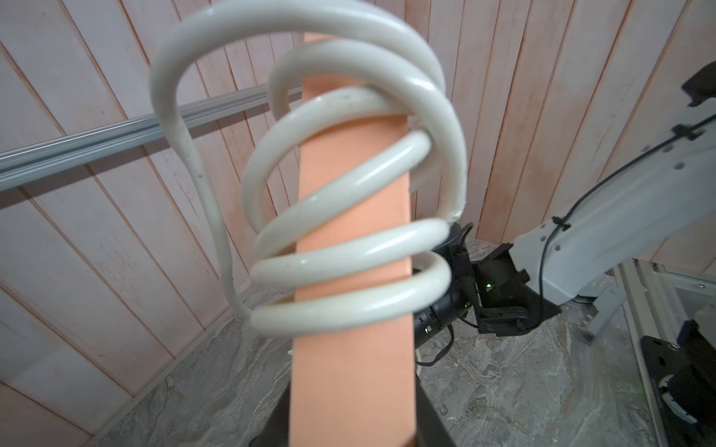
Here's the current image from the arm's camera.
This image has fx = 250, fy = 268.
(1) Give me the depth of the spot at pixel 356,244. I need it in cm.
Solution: 6.0 cm.
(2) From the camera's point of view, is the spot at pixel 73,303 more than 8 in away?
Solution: Yes.
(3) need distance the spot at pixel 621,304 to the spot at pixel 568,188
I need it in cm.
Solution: 23.5 cm.
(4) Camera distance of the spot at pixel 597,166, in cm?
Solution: 51.4 cm.
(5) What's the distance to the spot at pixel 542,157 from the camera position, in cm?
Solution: 55.5 cm.
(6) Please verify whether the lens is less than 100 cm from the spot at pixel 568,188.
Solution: Yes.
